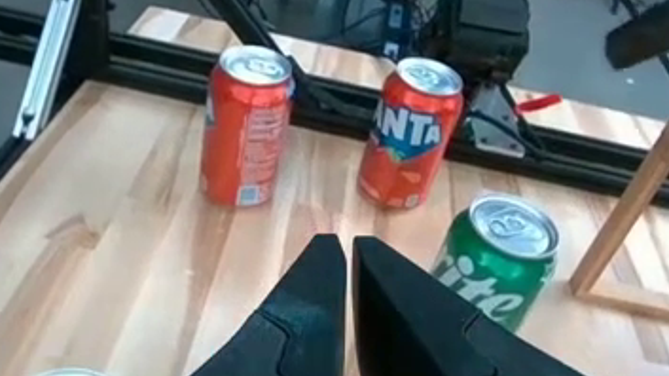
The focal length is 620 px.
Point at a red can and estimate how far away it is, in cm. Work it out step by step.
Position in the image: (421, 103)
Endpoints: (389, 205), (434, 60)
Span in the image = sqrt((434 - 389)**2 + (205 - 60)**2) = 152 px
Physical span ~ 12.7 cm
Depth = focal length * physical span / span in the image = 620 * 12.7 / 152 = 51.8 cm
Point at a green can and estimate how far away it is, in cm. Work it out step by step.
Position in the image: (501, 242)
Endpoints: (454, 223), (545, 284)
Span in the image = sqrt((545 - 454)**2 + (284 - 223)**2) = 110 px
Physical span ~ 6.1 cm
Depth = focal length * physical span / span in the image = 620 * 6.1 / 110 = 34.4 cm
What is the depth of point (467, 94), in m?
0.589
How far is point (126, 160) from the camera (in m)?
0.537
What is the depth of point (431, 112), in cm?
47.8
